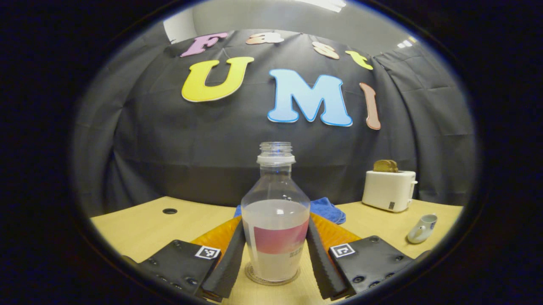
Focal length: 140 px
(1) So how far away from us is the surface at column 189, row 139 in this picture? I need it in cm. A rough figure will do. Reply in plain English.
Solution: From where the picture was taken, the surface at column 189, row 139 is about 50 centimeters away.
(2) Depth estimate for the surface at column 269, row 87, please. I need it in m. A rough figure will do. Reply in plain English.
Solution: The distance from the camera to the surface at column 269, row 87 is 0.55 meters.
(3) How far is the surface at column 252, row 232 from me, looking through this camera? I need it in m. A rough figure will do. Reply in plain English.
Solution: Along the camera's viewing axis, the surface at column 252, row 232 is 0.10 meters out.
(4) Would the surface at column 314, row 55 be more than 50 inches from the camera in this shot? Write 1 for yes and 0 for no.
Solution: 0
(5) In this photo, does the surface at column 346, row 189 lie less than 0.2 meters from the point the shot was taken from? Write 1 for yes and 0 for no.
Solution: 0
